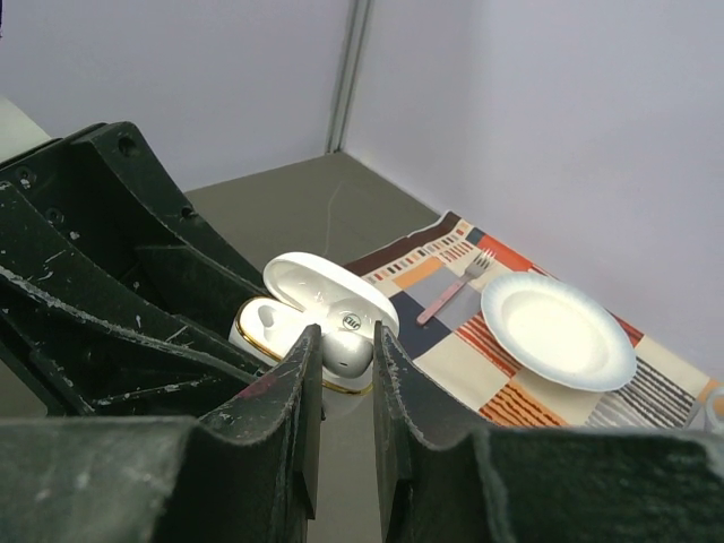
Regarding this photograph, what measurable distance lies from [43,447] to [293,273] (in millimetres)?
127

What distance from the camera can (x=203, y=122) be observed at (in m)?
0.69

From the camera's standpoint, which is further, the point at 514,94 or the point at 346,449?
the point at 514,94

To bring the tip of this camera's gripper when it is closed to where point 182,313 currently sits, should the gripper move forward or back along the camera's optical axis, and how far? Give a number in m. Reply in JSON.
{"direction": "forward", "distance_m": 0.037}

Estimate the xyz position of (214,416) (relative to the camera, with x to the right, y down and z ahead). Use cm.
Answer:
(-2.6, 2.5, 7.7)

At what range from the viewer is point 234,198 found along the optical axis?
0.71m

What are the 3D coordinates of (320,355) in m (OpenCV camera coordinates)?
(-0.012, 0.023, 0.127)

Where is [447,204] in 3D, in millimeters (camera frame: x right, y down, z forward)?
(158, -131, 820)

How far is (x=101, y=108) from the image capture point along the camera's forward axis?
574mm

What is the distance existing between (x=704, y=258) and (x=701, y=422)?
0.21 meters

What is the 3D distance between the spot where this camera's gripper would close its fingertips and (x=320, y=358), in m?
0.02

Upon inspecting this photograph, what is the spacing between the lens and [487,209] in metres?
0.77

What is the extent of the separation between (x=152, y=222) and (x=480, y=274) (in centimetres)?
58.5

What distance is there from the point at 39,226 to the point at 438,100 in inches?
28.71

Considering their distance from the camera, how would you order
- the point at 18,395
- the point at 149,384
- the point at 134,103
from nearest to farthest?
1. the point at 149,384
2. the point at 18,395
3. the point at 134,103

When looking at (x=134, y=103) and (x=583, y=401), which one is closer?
(x=583, y=401)

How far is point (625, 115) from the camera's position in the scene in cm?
58.4

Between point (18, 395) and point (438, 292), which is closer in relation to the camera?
point (18, 395)

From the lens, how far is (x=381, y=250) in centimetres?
68.4

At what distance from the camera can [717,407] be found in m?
0.50

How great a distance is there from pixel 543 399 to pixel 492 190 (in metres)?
0.37

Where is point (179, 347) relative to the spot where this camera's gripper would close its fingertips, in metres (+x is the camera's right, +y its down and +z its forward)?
(-0.055, 0.003, -0.008)

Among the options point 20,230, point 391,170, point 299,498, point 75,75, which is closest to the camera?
point 299,498

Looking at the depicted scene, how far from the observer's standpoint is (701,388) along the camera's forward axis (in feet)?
1.93

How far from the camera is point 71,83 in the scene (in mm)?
535

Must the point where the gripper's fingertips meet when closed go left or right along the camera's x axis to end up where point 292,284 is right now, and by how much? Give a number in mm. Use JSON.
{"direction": "left", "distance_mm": 21}

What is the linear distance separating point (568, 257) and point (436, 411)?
0.70 m
